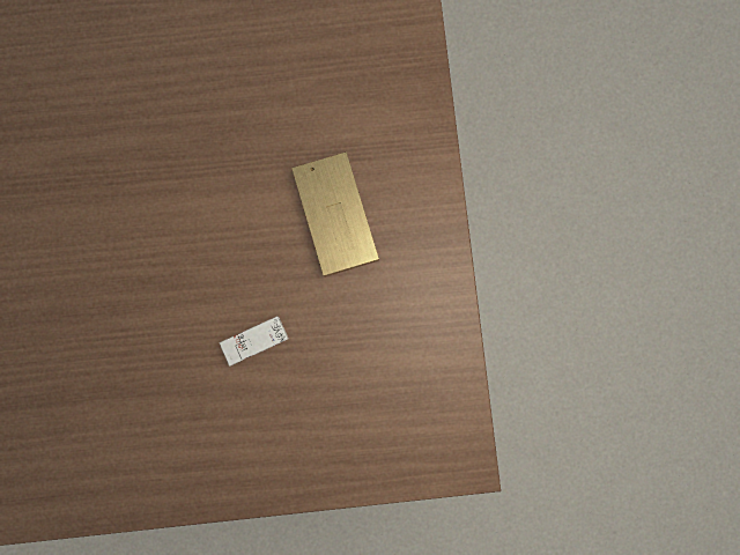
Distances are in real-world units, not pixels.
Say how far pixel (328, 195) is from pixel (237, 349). ~23.8 centimetres
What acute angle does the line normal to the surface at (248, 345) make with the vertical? ~0 degrees
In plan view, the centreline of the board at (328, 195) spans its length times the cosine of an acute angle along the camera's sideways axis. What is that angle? ~73 degrees
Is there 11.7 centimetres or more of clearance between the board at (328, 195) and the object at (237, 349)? No
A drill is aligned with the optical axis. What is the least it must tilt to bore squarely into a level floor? ~5 degrees
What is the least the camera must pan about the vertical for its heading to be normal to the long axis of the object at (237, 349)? ~25 degrees
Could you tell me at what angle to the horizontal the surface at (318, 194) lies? ~0 degrees
